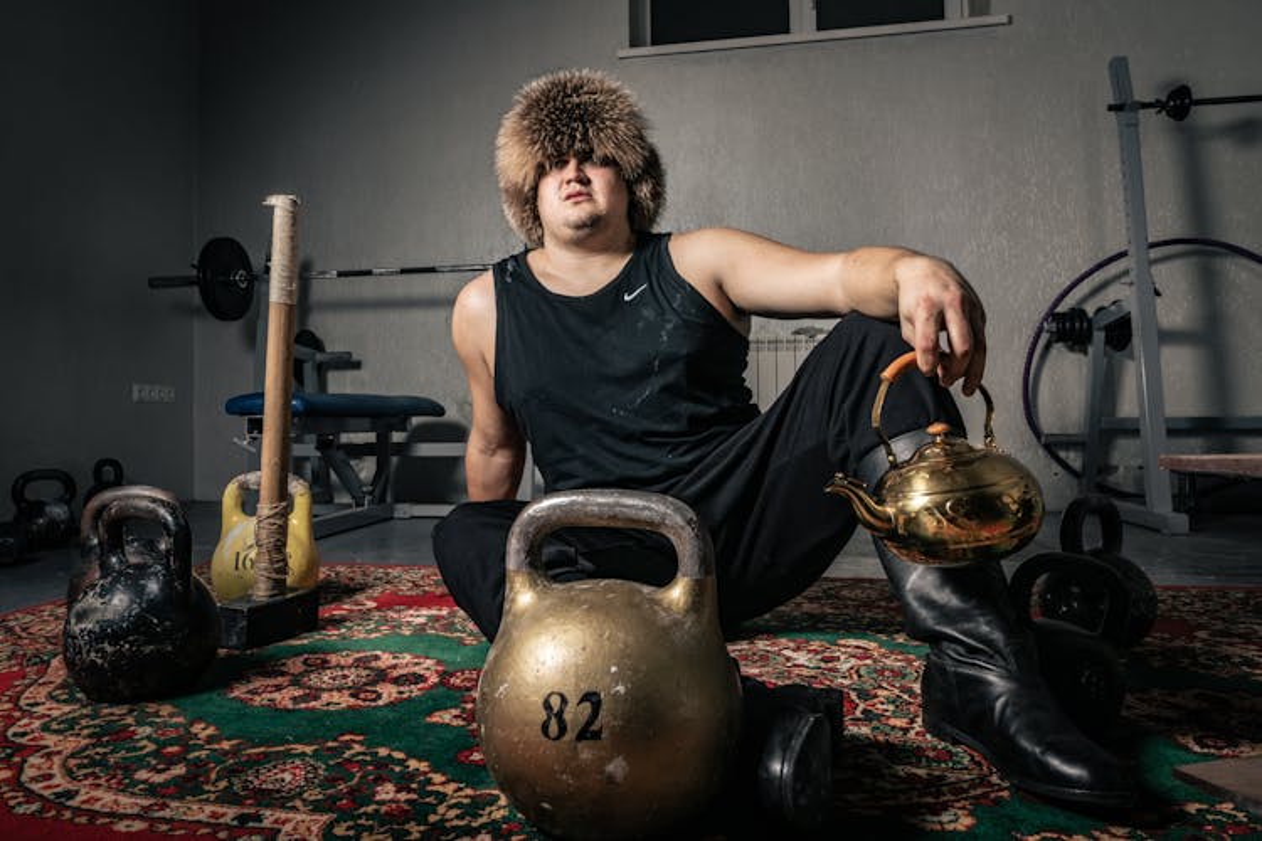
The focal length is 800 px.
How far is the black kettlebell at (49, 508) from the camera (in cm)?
309.6
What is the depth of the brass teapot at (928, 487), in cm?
82.2
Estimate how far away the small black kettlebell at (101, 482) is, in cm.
396.5
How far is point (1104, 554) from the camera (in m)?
1.480
